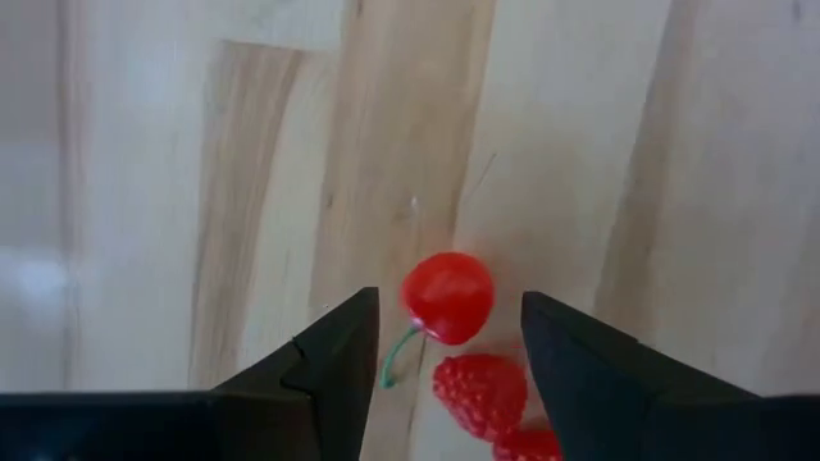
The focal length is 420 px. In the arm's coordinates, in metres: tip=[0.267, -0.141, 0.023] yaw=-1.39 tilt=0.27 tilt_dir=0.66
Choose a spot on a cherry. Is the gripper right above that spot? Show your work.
Cherry: pixel (449, 295)
Going straight down, the gripper lands at: (452, 304)
Error right in the picture ≈ -0.001 m
Error up in the picture ≈ 0.002 m
Picture right, in the arm's axes = (cos(yaw), sin(yaw)) = (cos(-1.39), sin(-1.39)) = (0.180, -0.984)
Picture up, in the arm's axes = (-sin(yaw), cos(yaw)) = (0.984, 0.180)
Move = error right × picture right + error up × picture up = -0.001 × (0.180, -0.984) + 0.002 × (0.984, 0.180) = (0.002, 0.001) m
New position = tip + move = (0.267, -0.141) + (0.002, 0.001) = (0.269, -0.140) m
Length of the move = √(0.002² + 0.001²) = 0.002 m
Lined up (within 0.02 m)? 0.002 < 0.02, so yes
